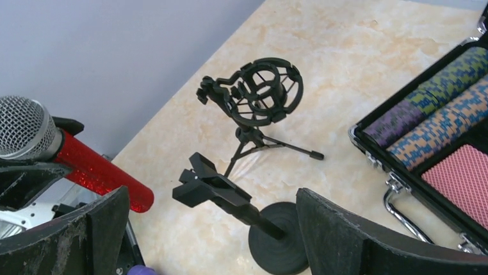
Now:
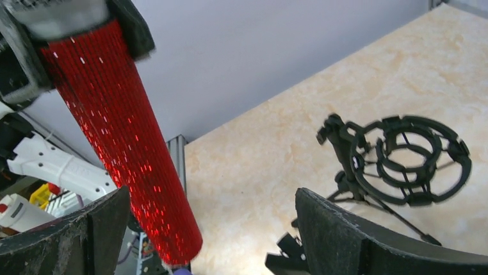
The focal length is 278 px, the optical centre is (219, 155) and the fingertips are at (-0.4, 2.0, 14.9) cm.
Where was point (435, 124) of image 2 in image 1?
[272, 59]
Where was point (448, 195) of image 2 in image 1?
[294, 103]
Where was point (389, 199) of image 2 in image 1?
[258, 123]
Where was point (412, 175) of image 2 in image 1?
[270, 101]
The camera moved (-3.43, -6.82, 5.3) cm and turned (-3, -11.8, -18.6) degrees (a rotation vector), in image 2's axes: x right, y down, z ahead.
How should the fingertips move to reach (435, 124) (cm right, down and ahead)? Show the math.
In image 1: (272, 59)
Lens distortion: small
Without the rotation = (272, 59) rotated by (3, 11.8, 18.6) degrees = (369, 69)
Shift in x = 369 - 435 = -66 px
Pixels from centre = 369 - 219 = 150 px
Depth = (focal length * move right - pixels from centre * move ahead) / shift = (278 * (-3.43) - 150 * 5.3) / (-66) = (-953.54 - 795) / (-66) = -1748.54 / (-66) = 26.5 cm
Right of the camera ≈ 20.9 cm
Down from the camera ≈ -3.0 cm
Offset = (right, down, depth) - fingertips = (20.9, -3.0, 26.5) - (-0.4, 2.0, 14.9) = (21.3, -5.0, 11.6) cm
Would the fingertips close on that exact spot? no
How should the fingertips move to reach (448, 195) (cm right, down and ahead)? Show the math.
In image 1: (294, 103)
Lens distortion: small
Without the rotation = (294, 103) rotated by (3, 11.8, 18.6) degrees = (377, 122)
Shift in y = 122 - 195 = -73 px
Pixels from centre = 122 - 155 = -33 px
Depth = (focal length * move down - pixels from centre * move ahead) / shift = (278 * (-6.82) - (-33) * 5.3) / (-73) = (-1895.96 - (-174.9)) / (-73) = -1721.06 / (-73) = 23.6 cm
Right of the camera ≈ 19.7 cm
Down from the camera ≈ 3.4 cm
Offset = (right, down, depth) - fingertips = (19.7, 3.4, 23.6) - (-0.4, 2.0, 14.9) = (20.1, 1.4, 8.7) cm
Would the fingertips close on that exact spot? no
